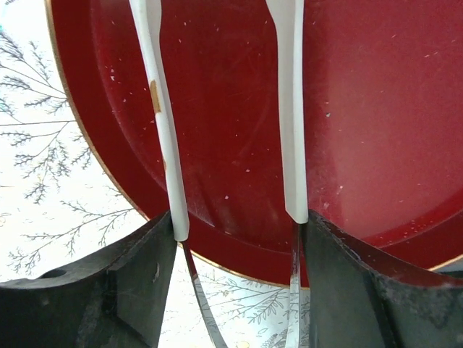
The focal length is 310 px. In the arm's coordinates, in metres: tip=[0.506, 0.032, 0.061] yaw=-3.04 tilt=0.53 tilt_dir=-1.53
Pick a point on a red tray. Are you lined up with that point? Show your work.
Red tray: pixel (424, 69)
Spot straight below the gripper: (237, 178)
Gap right in the picture ≈ 0.109 m
Gap up in the picture ≈ 0.065 m
Picture right, in the arm's axes = (cos(yaw), sin(yaw)) = (cos(-3.04), sin(-3.04)) = (-0.995, -0.101)
Picture up, in the arm's axes = (-sin(yaw), cos(yaw)) = (0.101, -0.995)
Move = gap right × picture right + gap up × picture up = 0.109 × (-0.995, -0.101) + 0.065 × (0.101, -0.995) = (-0.102, -0.076) m
Goal = tip + move = (0.506, 0.032) + (-0.102, -0.076) = (0.404, -0.044) m
Distance to move = √((-0.102)² + (-0.076)²) = 0.127 m
Lined up (within 0.02 m)? 0.127 ≥ 0.02, so no
